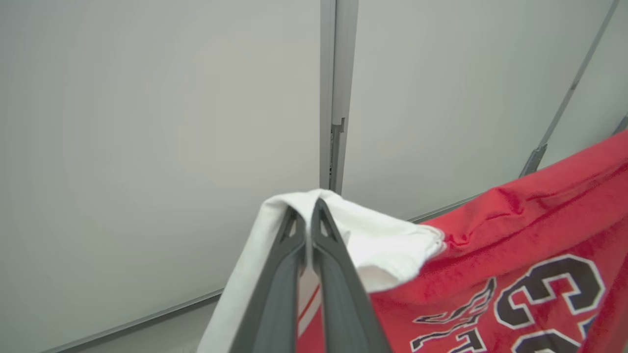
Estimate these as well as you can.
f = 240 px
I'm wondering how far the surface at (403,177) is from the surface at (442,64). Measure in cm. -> About 29.7 centimetres
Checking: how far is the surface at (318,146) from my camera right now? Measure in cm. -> About 51.4 centimetres
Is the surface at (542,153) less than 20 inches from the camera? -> No
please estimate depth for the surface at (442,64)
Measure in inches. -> About 21.2 inches
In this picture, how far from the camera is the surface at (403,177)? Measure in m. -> About 0.692 metres
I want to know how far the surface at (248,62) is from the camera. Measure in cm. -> About 37.2 centimetres
